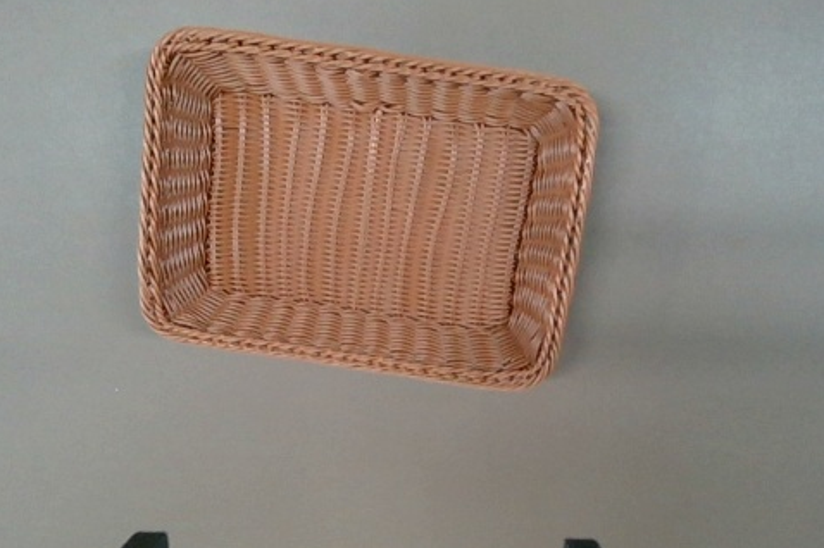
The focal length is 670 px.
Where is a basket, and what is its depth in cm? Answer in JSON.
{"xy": [355, 207], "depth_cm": 57.8}
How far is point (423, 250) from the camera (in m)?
0.585
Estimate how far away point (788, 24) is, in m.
0.536
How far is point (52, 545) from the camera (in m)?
0.667
